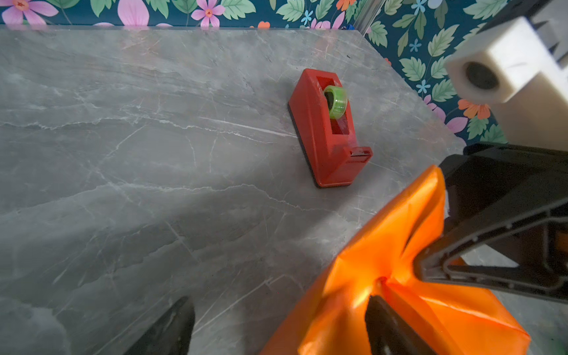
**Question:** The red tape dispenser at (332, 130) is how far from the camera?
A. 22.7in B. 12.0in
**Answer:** B

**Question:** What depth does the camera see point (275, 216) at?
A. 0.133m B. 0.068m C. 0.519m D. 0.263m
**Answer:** D

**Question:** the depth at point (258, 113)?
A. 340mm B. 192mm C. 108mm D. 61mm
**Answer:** A

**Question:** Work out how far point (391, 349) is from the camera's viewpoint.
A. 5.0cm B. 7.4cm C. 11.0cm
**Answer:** B

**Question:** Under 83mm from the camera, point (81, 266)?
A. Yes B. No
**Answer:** B

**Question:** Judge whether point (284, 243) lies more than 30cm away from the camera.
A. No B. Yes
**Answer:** A

